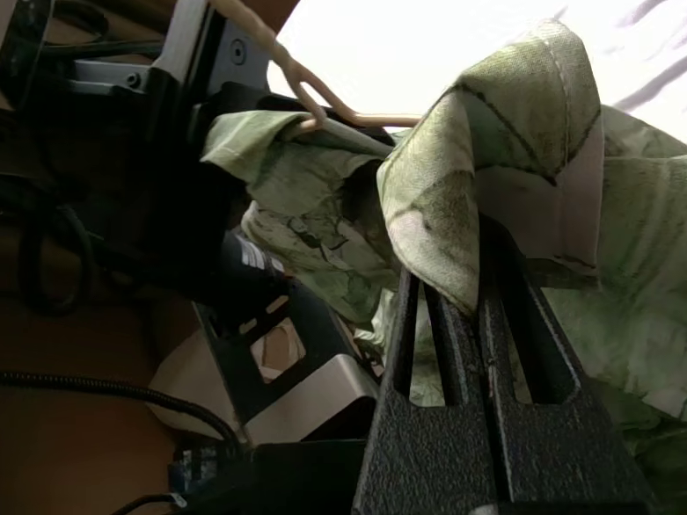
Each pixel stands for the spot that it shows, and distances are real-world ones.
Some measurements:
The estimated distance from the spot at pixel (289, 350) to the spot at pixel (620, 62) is 444 millimeters.
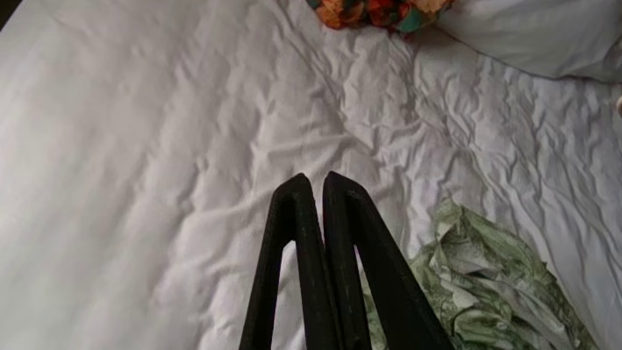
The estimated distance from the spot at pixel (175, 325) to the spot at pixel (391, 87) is 551 millimeters.
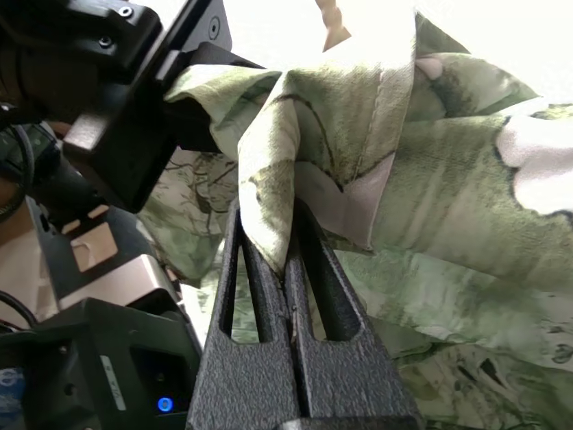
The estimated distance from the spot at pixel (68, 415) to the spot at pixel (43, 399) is 24 millimeters.
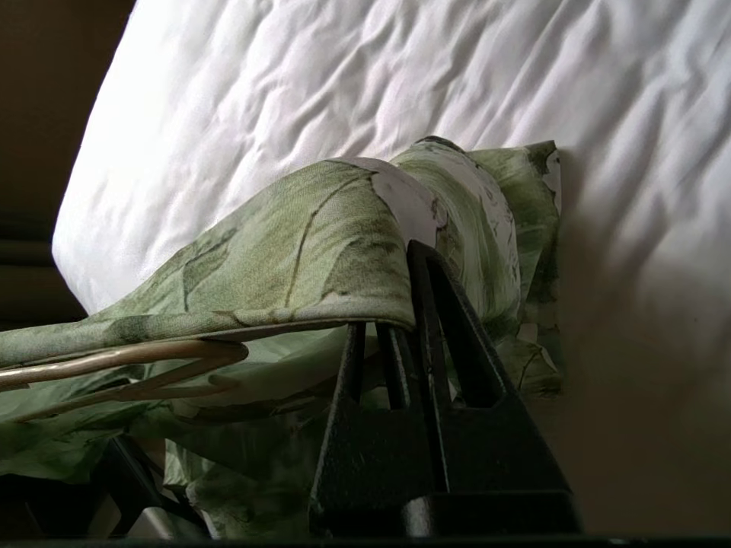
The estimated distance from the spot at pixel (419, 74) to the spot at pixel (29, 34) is 1247 millimeters.
